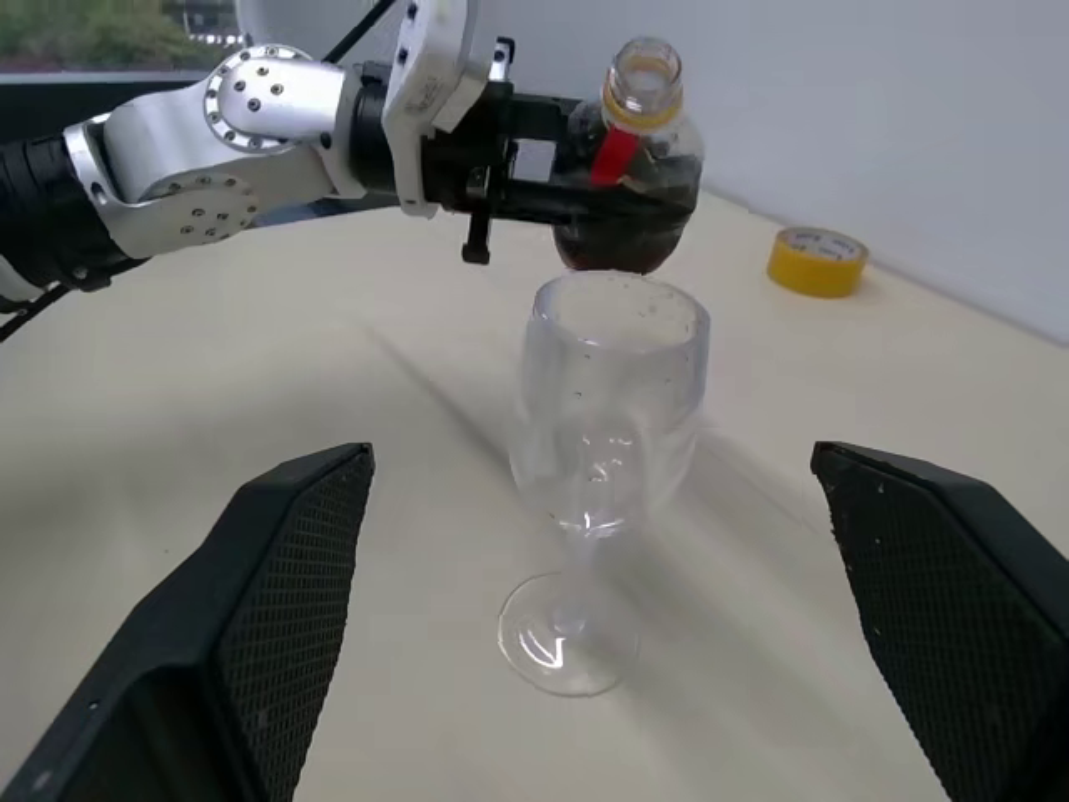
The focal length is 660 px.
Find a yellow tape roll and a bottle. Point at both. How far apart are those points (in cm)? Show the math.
Yellow tape roll: at (819, 263), depth ~ 60.3 cm
Bottle: at (632, 137), depth ~ 27.1 cm
Offset in the image plane ~ 22.6 cm
Depth offset = 60.3 - 27.1 = 33.2 cm
Straight-line distance = sqrt(offset in the image plane**2 + depth offset**2) = sqrt(22.6**2 + 33.2**2) = 40.2 cm
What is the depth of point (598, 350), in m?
0.208
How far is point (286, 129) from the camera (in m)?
0.286
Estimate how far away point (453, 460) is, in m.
0.408
